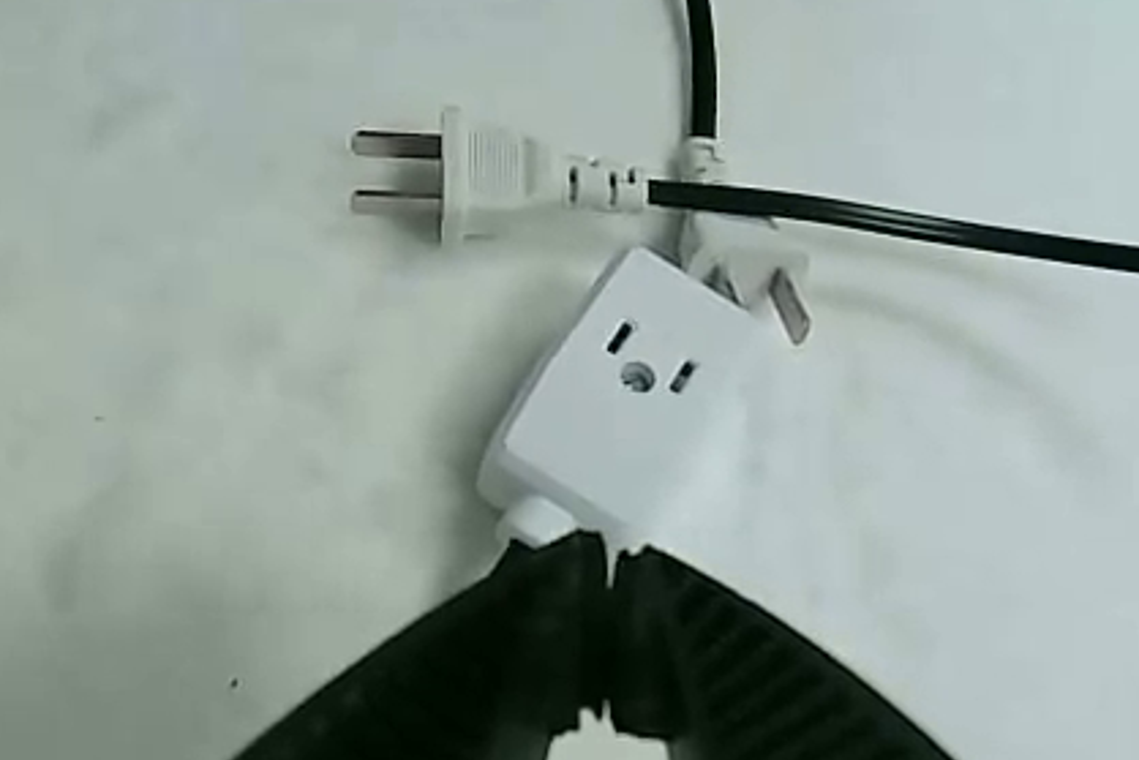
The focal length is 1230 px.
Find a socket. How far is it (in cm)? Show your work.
Location: (619, 393)
Opposite edges: (548, 355), (694, 455)
Span in the image = sqrt((694 - 548)^2 + (455 - 355)^2) = 177 px
Actual span ≈ 3.1 cm
Distance from the camera = focal length * actual span / span in the image = 1230 * 3.1 / 177 = 21.5 cm
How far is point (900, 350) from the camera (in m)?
0.259
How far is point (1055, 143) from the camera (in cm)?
30.4
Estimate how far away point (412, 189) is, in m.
0.246
